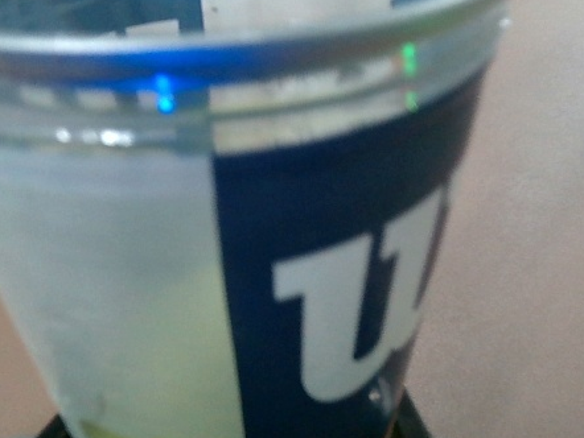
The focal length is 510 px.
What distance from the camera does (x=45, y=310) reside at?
0.108 metres

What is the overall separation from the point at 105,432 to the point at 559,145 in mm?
411

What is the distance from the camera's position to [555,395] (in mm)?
248

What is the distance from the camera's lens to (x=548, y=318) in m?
0.283

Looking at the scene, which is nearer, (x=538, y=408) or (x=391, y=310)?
(x=391, y=310)

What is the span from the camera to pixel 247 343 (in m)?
0.101

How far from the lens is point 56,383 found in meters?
0.119

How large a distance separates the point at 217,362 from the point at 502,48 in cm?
55.6

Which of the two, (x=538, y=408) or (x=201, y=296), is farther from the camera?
(x=538, y=408)

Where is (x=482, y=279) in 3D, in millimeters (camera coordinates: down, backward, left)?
(36, -304, -112)

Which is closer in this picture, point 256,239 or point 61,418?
point 256,239

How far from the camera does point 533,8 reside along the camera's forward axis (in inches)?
25.93

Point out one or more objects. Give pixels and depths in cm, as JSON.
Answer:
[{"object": "can", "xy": [249, 235], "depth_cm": 9.7}]

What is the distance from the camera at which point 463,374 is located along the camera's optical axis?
0.836 feet

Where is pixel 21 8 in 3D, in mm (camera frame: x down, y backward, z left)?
(-69, -166, 89)

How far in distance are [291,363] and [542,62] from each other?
0.536 m

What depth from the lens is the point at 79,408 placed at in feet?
0.377

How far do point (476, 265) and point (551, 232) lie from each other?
66 millimetres
